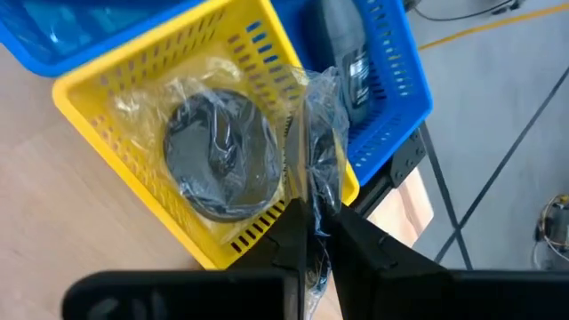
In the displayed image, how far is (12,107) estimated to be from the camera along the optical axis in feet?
0.483

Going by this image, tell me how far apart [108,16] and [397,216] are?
323 mm

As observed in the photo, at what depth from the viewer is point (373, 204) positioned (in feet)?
0.912

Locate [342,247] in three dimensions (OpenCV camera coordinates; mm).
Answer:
(15, 23, 78)

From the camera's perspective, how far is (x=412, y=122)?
0.240 m

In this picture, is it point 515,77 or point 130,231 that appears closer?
point 130,231

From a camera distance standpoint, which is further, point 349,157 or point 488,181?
point 488,181

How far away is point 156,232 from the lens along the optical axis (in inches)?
7.57

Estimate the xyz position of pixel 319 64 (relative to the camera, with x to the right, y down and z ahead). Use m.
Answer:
(0.026, -0.075, 0.221)

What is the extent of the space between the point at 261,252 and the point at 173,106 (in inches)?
5.85

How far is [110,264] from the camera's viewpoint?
18.0cm

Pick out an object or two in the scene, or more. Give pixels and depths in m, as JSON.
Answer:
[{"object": "round dark tin", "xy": [218, 160], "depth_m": 0.194}]

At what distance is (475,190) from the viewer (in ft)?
7.056

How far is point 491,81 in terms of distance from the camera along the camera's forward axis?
210.2 centimetres

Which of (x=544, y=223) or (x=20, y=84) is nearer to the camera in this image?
(x=20, y=84)

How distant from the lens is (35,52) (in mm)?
112

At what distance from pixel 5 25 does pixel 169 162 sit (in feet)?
0.319

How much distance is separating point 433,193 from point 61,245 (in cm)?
200.4
